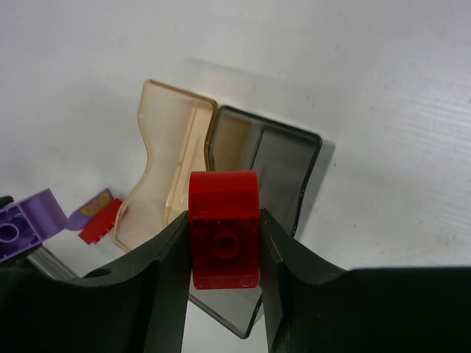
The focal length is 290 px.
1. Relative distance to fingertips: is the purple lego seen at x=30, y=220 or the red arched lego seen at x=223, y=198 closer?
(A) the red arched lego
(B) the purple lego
A
